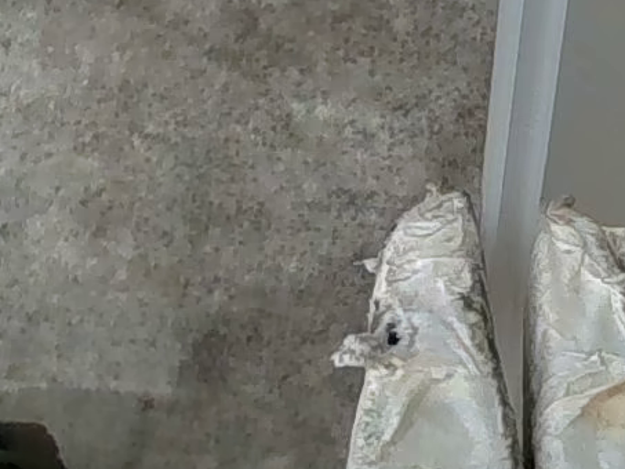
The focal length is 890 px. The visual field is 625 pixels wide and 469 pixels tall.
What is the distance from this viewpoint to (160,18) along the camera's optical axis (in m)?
0.657

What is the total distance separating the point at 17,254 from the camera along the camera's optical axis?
0.654m

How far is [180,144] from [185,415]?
190 mm

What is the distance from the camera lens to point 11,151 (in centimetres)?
66.3

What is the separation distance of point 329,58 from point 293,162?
0.254ft

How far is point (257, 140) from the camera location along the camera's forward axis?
2.083 ft

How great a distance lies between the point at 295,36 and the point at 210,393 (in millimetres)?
257

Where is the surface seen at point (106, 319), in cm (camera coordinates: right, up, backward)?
(-14.0, -6.0, -63.8)

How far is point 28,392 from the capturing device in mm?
641

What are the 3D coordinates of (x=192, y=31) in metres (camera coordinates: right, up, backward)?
(-0.082, 0.143, -0.652)

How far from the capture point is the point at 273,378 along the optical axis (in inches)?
24.15

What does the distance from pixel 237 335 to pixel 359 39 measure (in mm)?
224

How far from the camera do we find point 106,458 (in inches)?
24.67

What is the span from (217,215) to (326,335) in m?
0.114

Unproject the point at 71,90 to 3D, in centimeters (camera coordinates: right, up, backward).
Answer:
(-16.8, 10.1, -66.1)

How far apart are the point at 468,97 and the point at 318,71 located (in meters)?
0.107

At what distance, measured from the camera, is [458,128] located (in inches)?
24.11

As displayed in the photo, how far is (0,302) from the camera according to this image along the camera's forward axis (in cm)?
65.2
